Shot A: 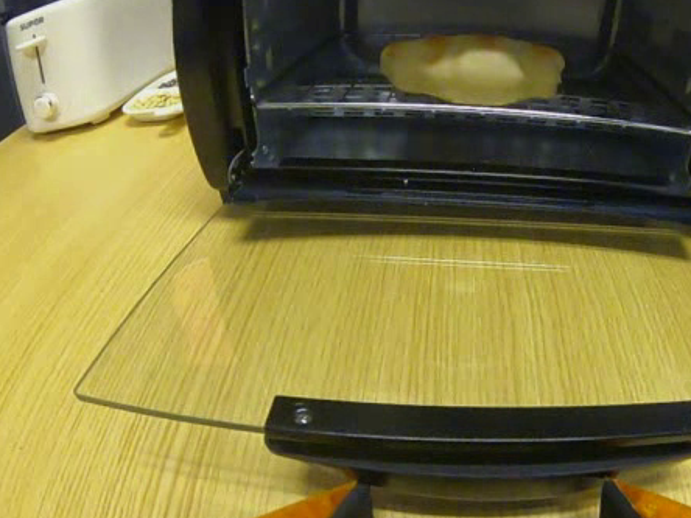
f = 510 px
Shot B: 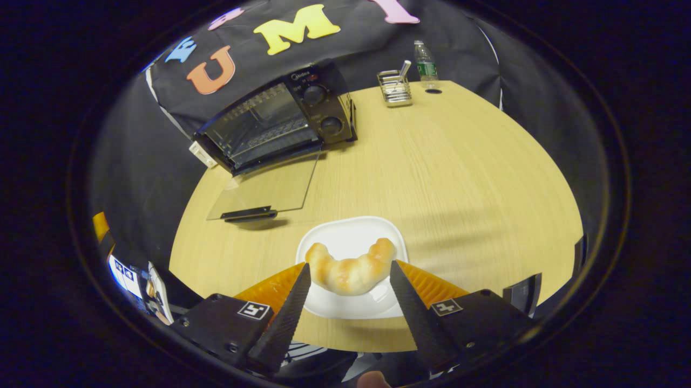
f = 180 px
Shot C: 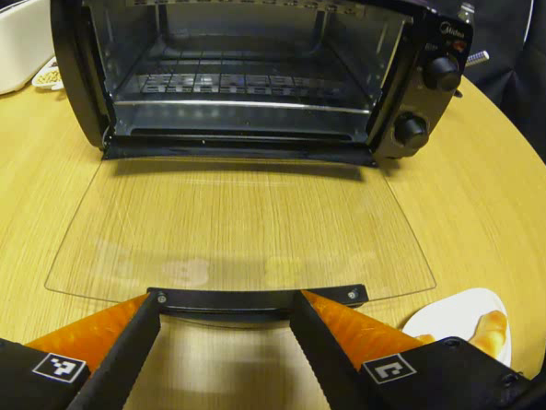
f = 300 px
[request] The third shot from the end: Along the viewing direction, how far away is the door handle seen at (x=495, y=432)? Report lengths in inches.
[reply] Roughly 4.7 in.
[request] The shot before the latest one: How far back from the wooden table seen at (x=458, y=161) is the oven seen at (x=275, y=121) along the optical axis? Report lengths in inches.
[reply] Roughly 8.5 in.
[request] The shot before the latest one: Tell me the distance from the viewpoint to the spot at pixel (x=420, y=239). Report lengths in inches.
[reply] Roughly 7.3 in.
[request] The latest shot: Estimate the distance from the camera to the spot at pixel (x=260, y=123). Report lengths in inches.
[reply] Roughly 10.1 in.
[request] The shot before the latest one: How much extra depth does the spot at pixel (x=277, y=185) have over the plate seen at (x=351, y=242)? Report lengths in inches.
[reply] Roughly 4.9 in.
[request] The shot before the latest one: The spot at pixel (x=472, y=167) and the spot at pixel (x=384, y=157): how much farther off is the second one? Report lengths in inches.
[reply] Roughly 2.9 in.
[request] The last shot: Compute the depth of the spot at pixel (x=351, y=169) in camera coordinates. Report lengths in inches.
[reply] Roughly 11.4 in.
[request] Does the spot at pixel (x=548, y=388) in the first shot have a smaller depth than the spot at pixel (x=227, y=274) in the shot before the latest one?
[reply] Yep.
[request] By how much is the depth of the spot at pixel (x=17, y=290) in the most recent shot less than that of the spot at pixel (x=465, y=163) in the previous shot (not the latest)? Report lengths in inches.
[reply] 2.3 in.
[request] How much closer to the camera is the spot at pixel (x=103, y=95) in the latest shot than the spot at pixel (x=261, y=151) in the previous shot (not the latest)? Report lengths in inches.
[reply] 6.3 in.
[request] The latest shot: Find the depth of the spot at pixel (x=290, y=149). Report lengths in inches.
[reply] Roughly 10.3 in.
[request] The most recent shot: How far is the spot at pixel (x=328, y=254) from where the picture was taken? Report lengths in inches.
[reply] Roughly 9.0 in.
